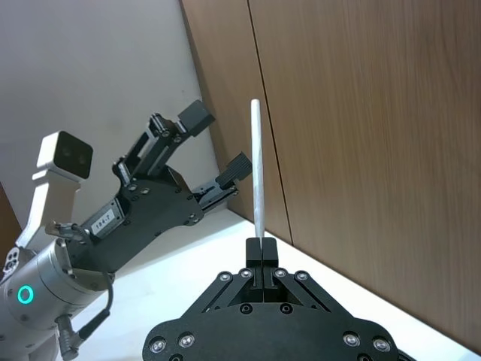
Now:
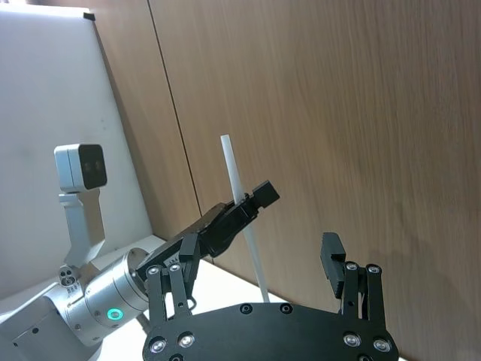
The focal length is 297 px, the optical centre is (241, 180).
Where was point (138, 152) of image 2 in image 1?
[217, 123]
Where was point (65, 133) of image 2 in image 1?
[148, 103]
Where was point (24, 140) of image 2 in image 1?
[113, 110]
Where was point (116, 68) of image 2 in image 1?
[198, 35]
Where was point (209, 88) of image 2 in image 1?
[307, 50]
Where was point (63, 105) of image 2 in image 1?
[147, 75]
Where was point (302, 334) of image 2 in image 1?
on the gripper
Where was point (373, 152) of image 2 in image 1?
out of view
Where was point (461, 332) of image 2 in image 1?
out of view
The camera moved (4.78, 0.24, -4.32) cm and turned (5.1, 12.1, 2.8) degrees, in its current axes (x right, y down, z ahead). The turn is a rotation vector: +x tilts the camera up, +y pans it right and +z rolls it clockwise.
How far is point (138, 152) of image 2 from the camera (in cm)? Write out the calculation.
Match in image 1: (217, 123)
Lens distortion: small
Without the rotation = (217, 123) rotated by (-5.1, -12.1, -2.8) degrees = (150, 151)
Disparity in x = 150 - 138 = 12 px
Pixels from centre = 150 - 241 = -91 px
Depth = (focal length * move right - pixels from centre * move ahead) / disparity = (297 * 4.78 - (-91) * (-4.32)) / 12 = (1419.66 - 393.12) / 12 = 1026.54 / 12 = 85.5 cm
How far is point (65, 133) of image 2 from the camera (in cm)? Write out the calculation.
Match in image 1: (148, 103)
Lens distortion: small
Without the rotation = (148, 103) rotated by (-5.1, -12.1, -2.8) degrees = (72, 131)
Disparity in x = 72 - 65 = 7 px, too small to triangulate
Estimated depth ~ 78.9 cm
